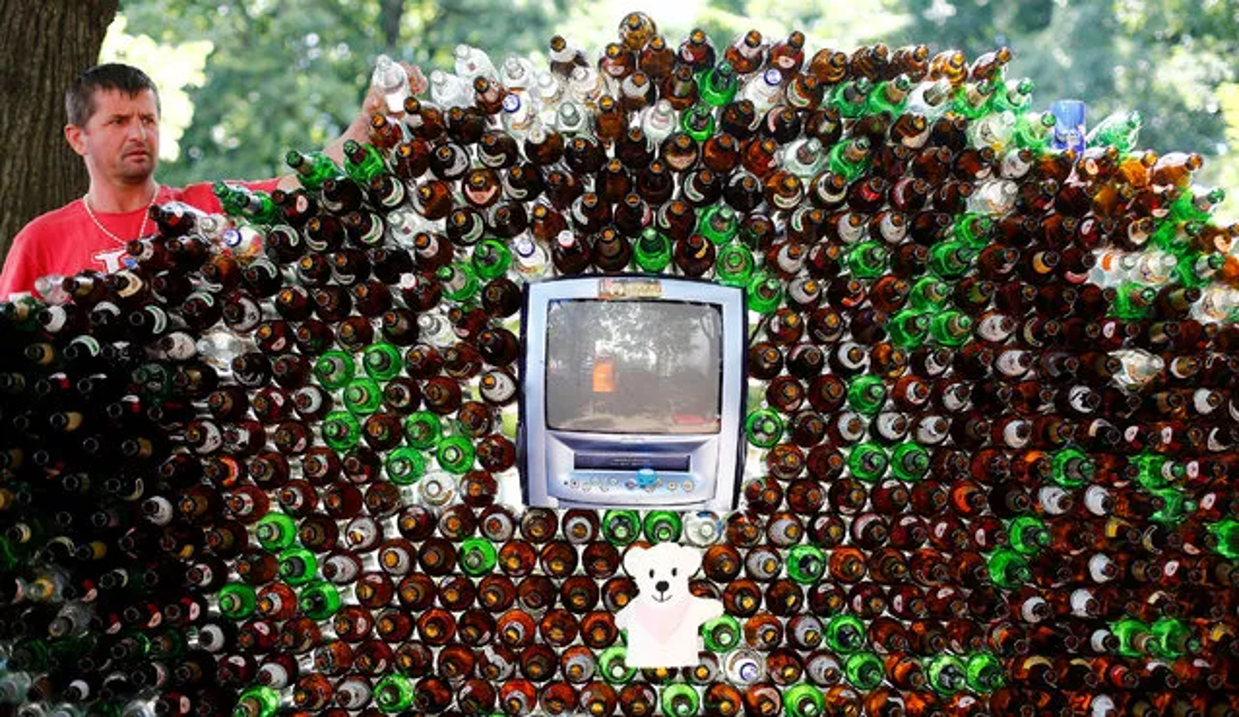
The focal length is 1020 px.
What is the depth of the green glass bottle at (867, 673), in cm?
195.3
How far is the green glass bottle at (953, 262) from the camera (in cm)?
200.0
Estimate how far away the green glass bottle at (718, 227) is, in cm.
196.5
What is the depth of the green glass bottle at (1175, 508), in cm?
202.3
